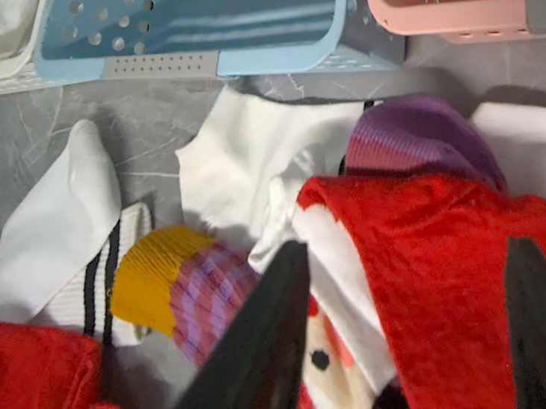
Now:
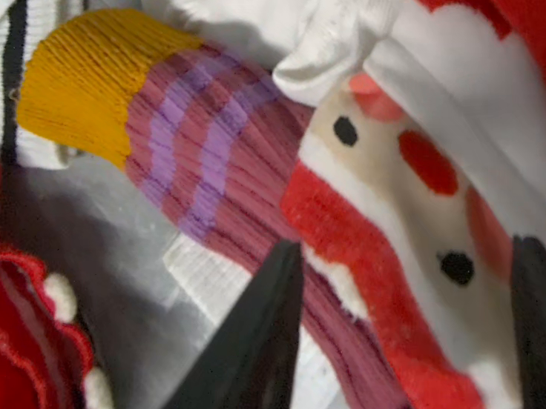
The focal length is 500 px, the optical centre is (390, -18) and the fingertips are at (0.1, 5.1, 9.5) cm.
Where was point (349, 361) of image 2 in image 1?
out of view
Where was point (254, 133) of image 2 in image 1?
[236, 298]
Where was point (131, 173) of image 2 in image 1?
[176, 340]
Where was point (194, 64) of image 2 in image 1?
[207, 257]
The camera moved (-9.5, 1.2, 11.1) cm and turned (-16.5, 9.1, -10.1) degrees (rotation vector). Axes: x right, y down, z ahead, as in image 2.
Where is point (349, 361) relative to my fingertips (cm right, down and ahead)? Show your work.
In image 1: out of view, so can't triangulate
Depth by eye ≈ 14.6 cm
Right of the camera ≈ -1.2 cm
Down from the camera ≈ 10.4 cm
Offset = (right, down, depth) - fingertips = (-1.2, 10.4, 14.6) - (0.1, 5.1, 9.5) = (-1.3, 5.3, 5.1) cm
Would the fingertips close on that exact spot? no
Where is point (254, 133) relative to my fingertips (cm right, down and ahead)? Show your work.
In image 1: (236, 298)
Lens distortion: small
Corrected for the turn = (236, 298) rotated by (16.5, -9.1, 10.1) degrees = (129, 102)
Disparity in x = 129 - 254 = -125 px
Pixels from centre = 129 - 390 = -261 px
Depth = (focal length * move right - pixels from centre * move ahead) / disparity = (500 * (-9.5) - (-261) * 11.1) / (-125) = (-4750 - (-2897.1)) / (-125) = -1852.9 / (-125) = 14.8 cm
Right of the camera ≈ -4.0 cm
Down from the camera ≈ 4.2 cm
Offset = (right, down, depth) - fingertips = (-4.0, 4.2, 14.8) - (0.1, 5.1, 9.5) = (-4.1, -0.9, 5.3) cm
Would the fingertips close on that exact spot? no
